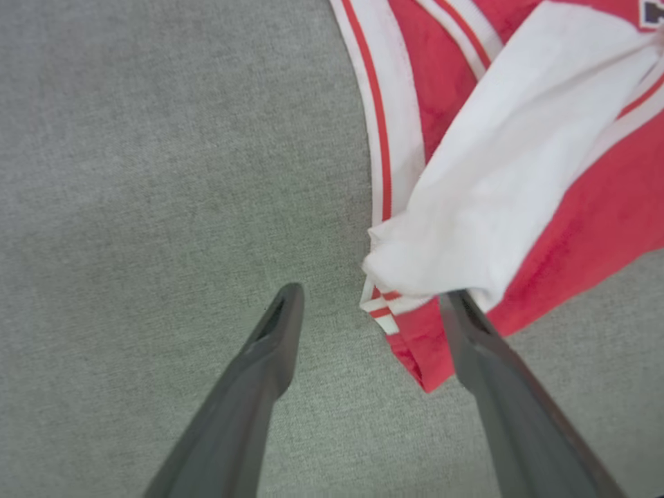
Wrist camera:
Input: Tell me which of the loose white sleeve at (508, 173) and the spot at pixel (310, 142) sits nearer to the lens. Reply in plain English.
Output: The loose white sleeve at (508, 173), by the look of it.
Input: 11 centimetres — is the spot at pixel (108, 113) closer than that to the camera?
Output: no
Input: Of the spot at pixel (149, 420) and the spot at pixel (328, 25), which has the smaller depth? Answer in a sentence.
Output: The spot at pixel (328, 25) is nearer the lens.
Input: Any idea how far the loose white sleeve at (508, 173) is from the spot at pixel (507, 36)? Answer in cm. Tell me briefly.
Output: Roughly 6.4 centimetres.
